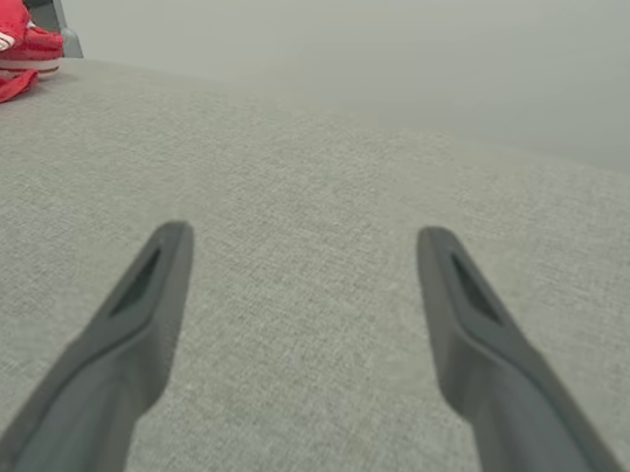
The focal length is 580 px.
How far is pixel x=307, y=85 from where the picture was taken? It's 76.6 centimeters away.
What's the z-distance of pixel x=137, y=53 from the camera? That's 94.3 centimeters.
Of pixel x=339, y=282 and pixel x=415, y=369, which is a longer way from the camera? Looks like pixel x=339, y=282.
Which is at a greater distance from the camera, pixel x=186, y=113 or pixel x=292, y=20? Pixel x=292, y=20 is farther.
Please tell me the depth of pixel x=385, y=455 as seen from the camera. Maybe 17.0 centimeters.
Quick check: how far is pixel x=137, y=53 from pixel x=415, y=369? I'd say 89.2 centimeters.
